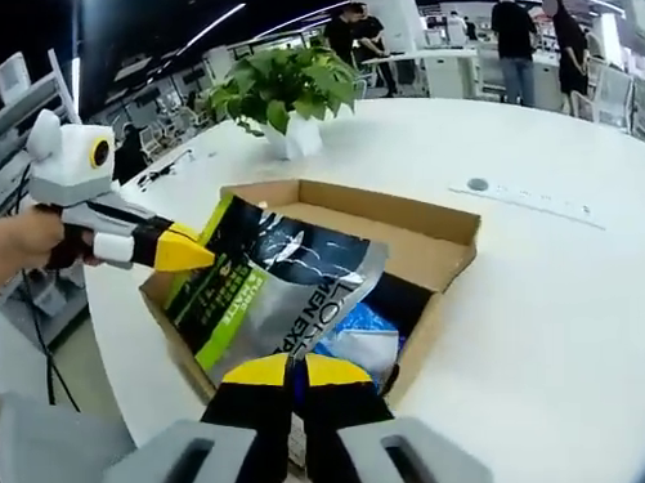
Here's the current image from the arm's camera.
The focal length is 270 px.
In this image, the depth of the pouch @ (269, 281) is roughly 0.170 metres.
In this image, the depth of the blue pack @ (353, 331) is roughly 0.195 metres.
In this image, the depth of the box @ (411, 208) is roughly 0.337 metres.
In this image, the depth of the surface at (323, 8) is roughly 4.278 metres.
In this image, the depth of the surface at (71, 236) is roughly 0.141 metres.
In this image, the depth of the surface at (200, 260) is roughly 0.193 metres.
